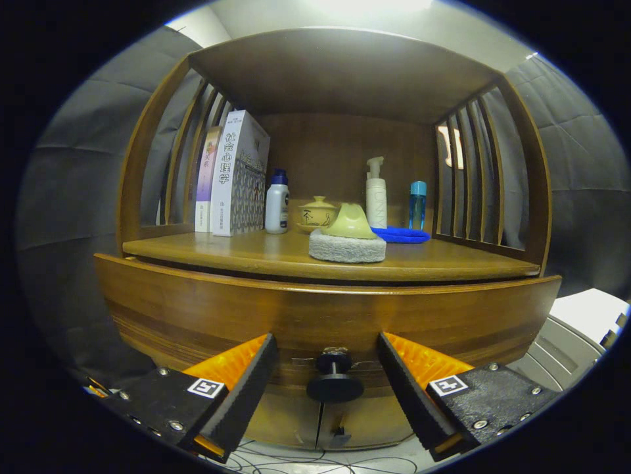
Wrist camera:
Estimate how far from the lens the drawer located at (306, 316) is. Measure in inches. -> I'd estimate 5.6in.
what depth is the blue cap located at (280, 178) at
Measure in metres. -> I'd say 0.390m.
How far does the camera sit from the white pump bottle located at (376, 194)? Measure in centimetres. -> That's 42.6cm.
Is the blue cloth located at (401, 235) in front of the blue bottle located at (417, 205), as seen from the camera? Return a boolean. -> True
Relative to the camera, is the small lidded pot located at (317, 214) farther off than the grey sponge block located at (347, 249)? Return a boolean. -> True
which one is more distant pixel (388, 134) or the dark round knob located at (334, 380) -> Pixel (388, 134), it's more distant.
